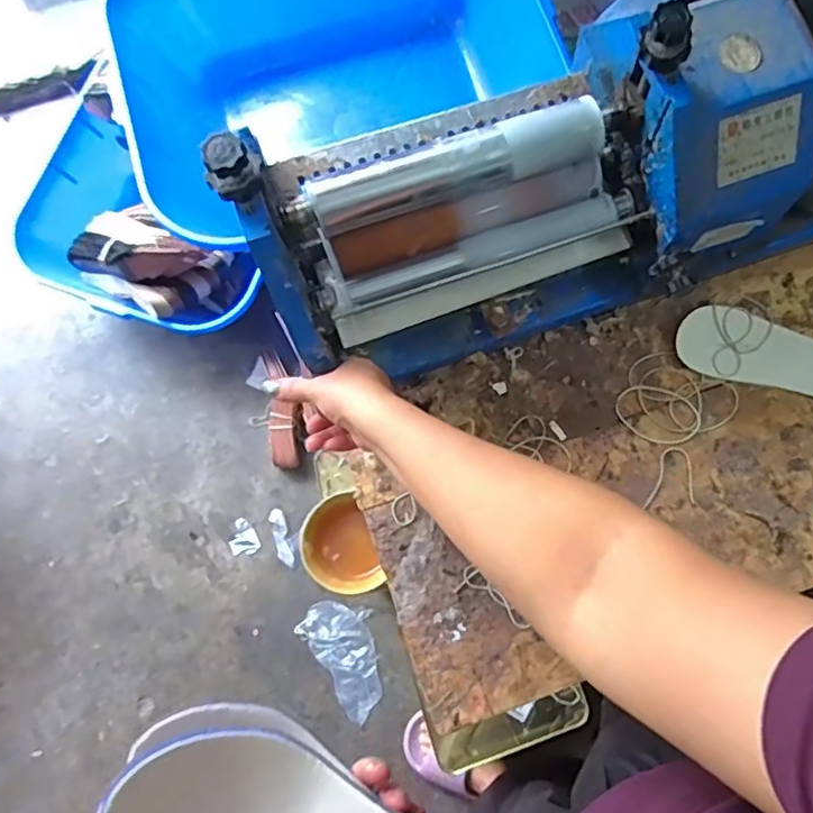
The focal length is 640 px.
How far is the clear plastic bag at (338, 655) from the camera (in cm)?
128.5
